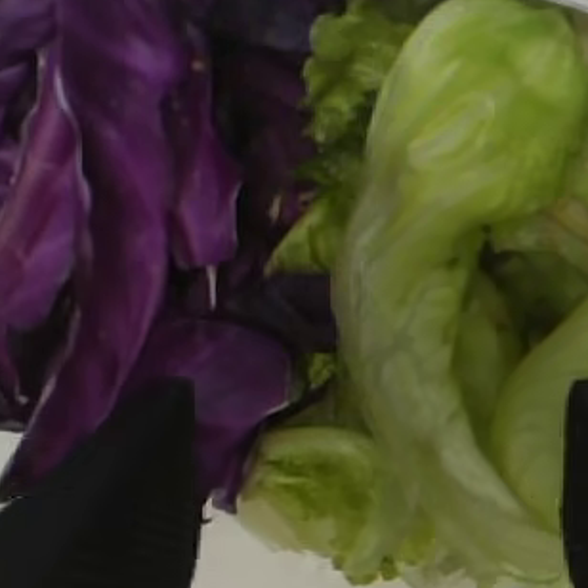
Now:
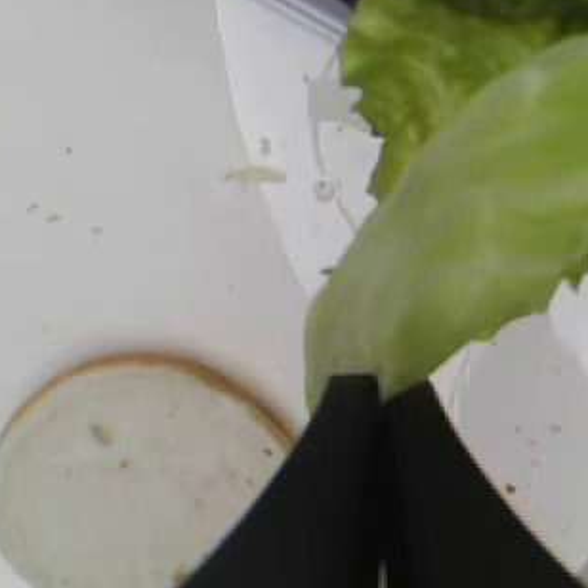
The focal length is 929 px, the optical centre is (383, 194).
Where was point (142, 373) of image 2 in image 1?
out of view
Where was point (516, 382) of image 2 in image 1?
out of view
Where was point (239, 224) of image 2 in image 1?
out of view
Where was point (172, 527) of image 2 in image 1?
out of view
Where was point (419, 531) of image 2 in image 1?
on the gripper
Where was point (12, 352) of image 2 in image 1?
out of view
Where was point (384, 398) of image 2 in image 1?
on the gripper
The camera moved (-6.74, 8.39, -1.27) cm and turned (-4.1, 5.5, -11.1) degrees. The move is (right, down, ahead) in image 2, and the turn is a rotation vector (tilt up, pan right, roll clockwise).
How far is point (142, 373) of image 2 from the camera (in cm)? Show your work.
Match in image 1: out of view, so can't triangulate
Depth by eye ≈ 25.1 cm
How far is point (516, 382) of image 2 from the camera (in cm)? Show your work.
Match in image 1: out of view, so can't triangulate
Depth by eye ≈ 25.4 cm
